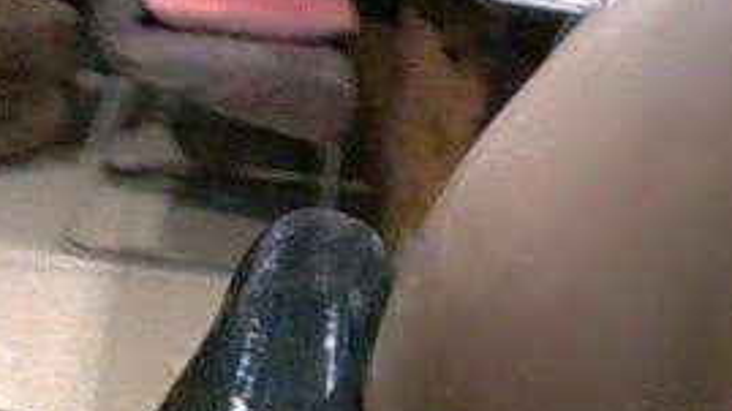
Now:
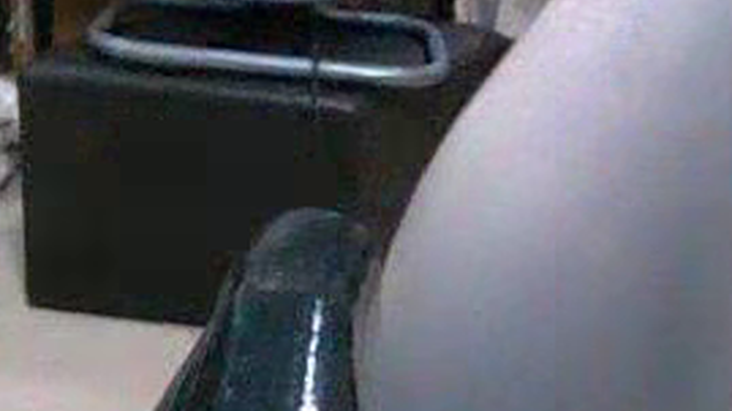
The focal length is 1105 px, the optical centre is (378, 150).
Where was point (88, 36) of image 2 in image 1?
hidden
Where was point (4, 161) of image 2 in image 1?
hidden
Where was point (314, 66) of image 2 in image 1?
out of view
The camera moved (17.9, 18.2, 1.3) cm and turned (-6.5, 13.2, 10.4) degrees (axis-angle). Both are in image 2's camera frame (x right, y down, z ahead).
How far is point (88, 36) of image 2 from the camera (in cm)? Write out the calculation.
Match in image 1: hidden, so can't triangulate
Estimated depth: about 111.2 cm
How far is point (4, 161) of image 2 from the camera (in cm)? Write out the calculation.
Match in image 1: hidden, so can't triangulate
Estimated depth: about 138.0 cm
